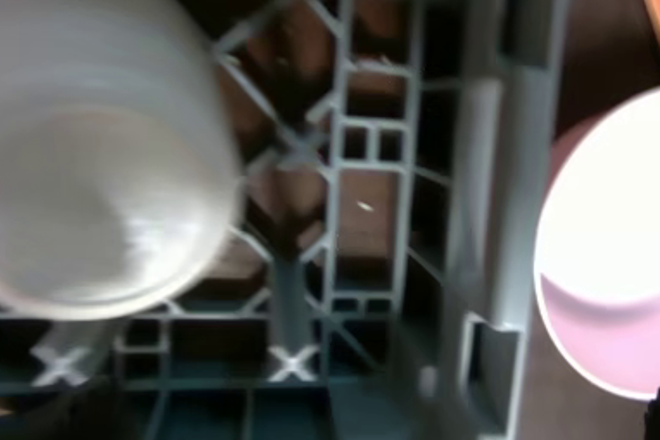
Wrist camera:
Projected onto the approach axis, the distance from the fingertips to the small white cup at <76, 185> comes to 2.9 centimetres.
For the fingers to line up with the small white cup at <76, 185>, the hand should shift 6.0 centimetres to the left.
